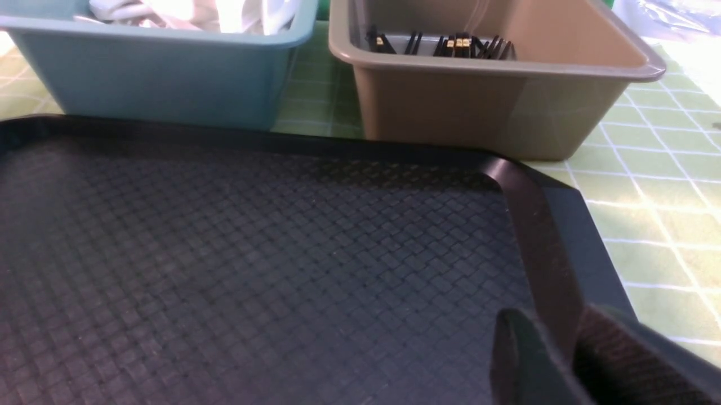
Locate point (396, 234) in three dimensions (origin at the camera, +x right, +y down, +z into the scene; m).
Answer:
(0.017, 0.015, 0.337)

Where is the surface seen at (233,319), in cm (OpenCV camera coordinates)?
(-7.4, 5.8, 27.6)

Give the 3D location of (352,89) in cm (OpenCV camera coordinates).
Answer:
(-1.8, -11.9, 49.5)

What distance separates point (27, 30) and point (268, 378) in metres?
0.275

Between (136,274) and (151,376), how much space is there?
71 millimetres

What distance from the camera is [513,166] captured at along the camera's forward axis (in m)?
0.382

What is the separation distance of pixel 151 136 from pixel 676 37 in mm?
627

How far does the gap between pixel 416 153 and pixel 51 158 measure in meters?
0.267

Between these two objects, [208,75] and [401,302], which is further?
[208,75]

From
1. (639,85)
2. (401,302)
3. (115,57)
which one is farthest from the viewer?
(639,85)

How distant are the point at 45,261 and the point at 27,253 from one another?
0.047 ft

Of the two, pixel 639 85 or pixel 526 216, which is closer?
pixel 526 216

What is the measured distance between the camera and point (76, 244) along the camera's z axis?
0.307 metres

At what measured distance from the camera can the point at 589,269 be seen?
0.297 meters

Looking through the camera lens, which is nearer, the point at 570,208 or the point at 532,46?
the point at 570,208

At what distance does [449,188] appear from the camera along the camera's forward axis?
0.379 metres

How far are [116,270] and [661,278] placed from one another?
0.331 m

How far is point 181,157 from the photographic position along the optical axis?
38.5cm

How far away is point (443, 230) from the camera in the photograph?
343 millimetres

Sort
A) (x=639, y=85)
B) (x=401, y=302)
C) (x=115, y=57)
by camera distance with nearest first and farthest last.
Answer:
(x=401, y=302) < (x=115, y=57) < (x=639, y=85)

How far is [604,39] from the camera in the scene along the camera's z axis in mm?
417

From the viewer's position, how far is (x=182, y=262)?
303 mm

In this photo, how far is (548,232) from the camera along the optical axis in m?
0.322
